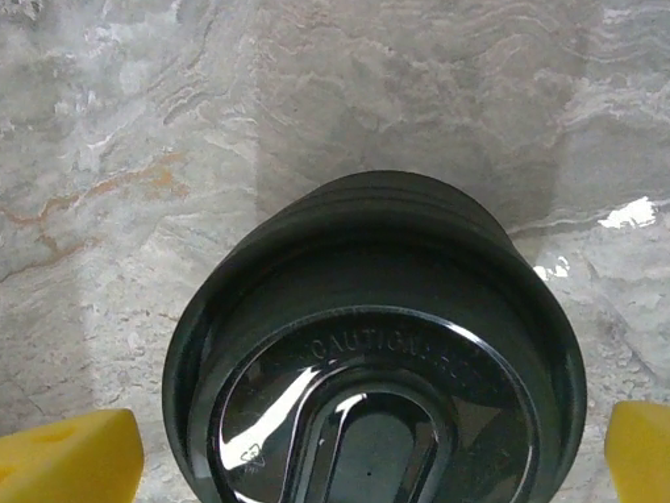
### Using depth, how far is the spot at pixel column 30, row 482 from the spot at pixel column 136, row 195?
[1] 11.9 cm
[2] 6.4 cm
1

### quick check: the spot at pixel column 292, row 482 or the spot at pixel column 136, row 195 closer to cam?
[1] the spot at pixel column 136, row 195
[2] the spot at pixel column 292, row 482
2

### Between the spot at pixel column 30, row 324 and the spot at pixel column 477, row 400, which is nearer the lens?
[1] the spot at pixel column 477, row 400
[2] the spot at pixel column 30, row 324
1

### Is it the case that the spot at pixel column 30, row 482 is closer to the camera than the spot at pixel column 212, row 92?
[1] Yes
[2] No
1

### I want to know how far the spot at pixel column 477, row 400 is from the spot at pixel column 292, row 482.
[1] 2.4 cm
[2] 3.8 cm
2

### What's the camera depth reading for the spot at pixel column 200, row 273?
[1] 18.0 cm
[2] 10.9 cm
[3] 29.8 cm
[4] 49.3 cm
1

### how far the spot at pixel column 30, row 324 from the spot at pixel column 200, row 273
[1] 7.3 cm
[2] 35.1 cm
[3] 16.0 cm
1

